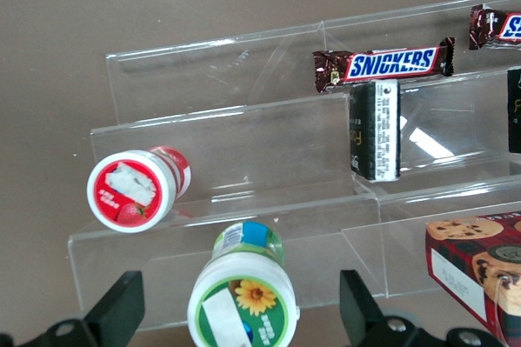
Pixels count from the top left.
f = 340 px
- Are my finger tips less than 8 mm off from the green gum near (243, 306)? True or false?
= false
